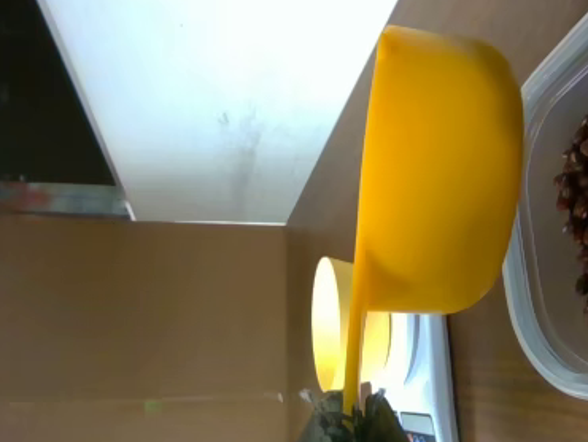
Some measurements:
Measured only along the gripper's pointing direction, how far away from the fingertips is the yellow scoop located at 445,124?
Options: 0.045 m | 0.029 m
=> 0.029 m
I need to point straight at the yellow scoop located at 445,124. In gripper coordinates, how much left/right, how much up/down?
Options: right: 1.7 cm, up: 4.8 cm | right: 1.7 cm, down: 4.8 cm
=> right: 1.7 cm, up: 4.8 cm
